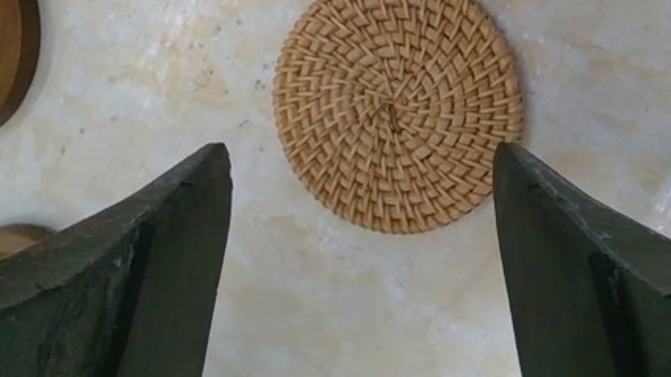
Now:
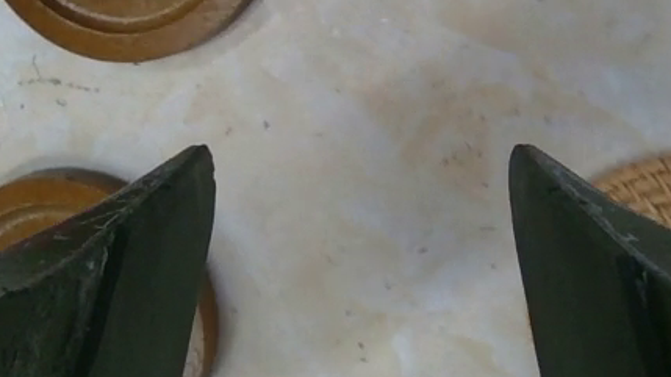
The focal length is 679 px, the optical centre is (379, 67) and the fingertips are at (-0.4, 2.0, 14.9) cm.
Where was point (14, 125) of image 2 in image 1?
out of view
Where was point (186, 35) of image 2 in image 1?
[2, 93]
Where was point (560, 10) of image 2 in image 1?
out of view
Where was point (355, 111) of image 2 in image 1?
[127, 89]
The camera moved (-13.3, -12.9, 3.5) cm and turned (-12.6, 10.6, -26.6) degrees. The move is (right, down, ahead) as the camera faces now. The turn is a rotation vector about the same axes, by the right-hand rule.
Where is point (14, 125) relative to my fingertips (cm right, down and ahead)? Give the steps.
Same point in image 1: out of view, so can't triangulate
Depth ≈ 25.0 cm
Right of the camera = (x − centre x) × depth ÷ focal length = (14 − 379) × 25.0 ÷ 679 = -13.4 cm
Down from the camera = (y − centre y) × depth ÷ focal length = (125 − 67) × 25.0 ÷ 679 = 2.1 cm
Offset = (right, down, depth) − fingertips = (-13.4, 2.1, 25.0) − (-0.4, 2.0, 14.9) = (-13.0, 0.1, 10.1) cm
Would the fingertips close on that exact spot? no
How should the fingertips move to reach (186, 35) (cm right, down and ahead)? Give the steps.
Same point in image 1: (2, 93)
Lens distortion: small
With the camera's turn undone = (2, 93) rotated by (12.6, -10.6, 26.6) degrees = (-131, -298)
Parallax in y = -298 − 35 = -333 px
Pixels from centre = -298 − 67 = -365 px
Depth = (focal length × move down − pixels from centre × move ahead) ÷ parallax = (679 × (-12.9) − (-365) × 3.5) ÷ (-333) = (-8759.1 − (-1277.5)) ÷ (-333) = -7481.6 ÷ (-333) = 22.5 cm
Right of the camera = (x − centre x) × depth ÷ focal length = (186 − 379) × 22.5 ÷ 679 = -6.4 cm
Down from the camera = (y − centre y) × depth ÷ focal length = (35 − 67) × 22.5 ÷ 679 = -1.1 cm
Offset = (right, down, depth) − fingertips = (-6.4, -1.1, 22.5) − (-0.4, 2.0, 14.9) = (-6.0, -3.1, 7.6) cm
Would the fingertips close on that exact spot? no
